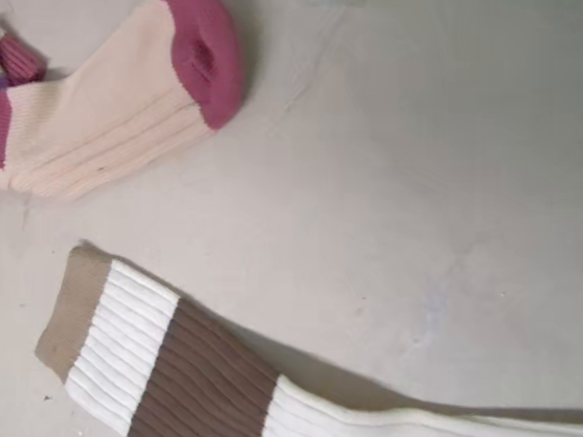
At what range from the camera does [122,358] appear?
0.275 meters

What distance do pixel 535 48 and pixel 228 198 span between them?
129mm

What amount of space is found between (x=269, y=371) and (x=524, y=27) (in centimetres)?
15.7

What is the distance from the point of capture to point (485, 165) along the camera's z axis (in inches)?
9.07

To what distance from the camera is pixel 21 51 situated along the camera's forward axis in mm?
310

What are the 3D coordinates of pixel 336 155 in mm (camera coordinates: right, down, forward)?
(16, -25, 248)

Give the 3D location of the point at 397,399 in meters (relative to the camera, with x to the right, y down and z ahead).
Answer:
(0.039, 0.067, 0.234)

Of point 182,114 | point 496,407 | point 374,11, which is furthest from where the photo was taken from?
point 182,114

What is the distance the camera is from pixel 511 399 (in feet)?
0.732

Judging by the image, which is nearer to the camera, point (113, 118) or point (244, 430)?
point (244, 430)

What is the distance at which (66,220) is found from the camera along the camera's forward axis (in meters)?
0.296

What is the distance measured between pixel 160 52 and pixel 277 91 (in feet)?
0.214

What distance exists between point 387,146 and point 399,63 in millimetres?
31

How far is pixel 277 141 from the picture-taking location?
257mm

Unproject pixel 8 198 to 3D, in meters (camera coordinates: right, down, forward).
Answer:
(-0.175, -0.012, 0.313)

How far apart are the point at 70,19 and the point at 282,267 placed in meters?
0.185

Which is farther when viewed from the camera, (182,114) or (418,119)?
(182,114)

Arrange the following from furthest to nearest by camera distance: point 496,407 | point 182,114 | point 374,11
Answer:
point 182,114
point 374,11
point 496,407

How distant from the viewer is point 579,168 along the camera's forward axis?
222 mm

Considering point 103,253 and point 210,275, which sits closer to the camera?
point 210,275

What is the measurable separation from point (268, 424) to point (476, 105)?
0.481 ft

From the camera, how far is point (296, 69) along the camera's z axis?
25.6cm

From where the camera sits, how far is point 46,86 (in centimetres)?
28.8
